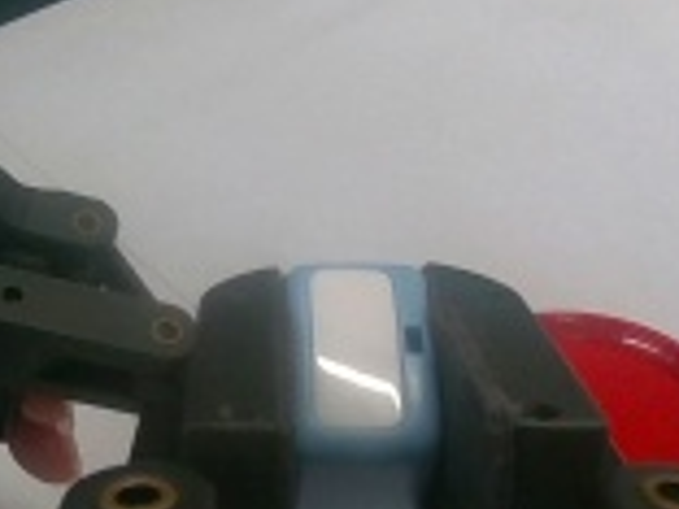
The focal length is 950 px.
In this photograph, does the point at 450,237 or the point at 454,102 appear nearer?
the point at 450,237

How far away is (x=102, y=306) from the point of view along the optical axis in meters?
0.140

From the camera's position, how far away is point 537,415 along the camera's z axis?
74 mm

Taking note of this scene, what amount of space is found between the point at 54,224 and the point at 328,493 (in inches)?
2.94

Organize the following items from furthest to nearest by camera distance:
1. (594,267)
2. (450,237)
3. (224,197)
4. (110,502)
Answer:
(224,197) → (450,237) → (594,267) → (110,502)

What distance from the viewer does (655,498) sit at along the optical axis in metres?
0.070

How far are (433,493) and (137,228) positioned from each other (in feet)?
0.827

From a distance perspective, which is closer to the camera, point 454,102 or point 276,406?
point 276,406

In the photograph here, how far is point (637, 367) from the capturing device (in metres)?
0.228

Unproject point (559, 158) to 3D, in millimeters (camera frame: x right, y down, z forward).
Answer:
(73, -32, 327)

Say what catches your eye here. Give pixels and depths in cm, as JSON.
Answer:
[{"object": "small blue-and-white block", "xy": [350, 428], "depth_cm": 8.6}]

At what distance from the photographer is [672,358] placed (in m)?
0.227

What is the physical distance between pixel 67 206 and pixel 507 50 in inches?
11.03

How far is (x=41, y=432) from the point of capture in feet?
0.513

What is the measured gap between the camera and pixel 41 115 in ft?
1.330

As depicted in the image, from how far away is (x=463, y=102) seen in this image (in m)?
0.366

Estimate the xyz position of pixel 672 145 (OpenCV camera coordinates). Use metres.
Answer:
(0.110, -0.036, 0.324)

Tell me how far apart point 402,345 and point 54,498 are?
0.172 metres
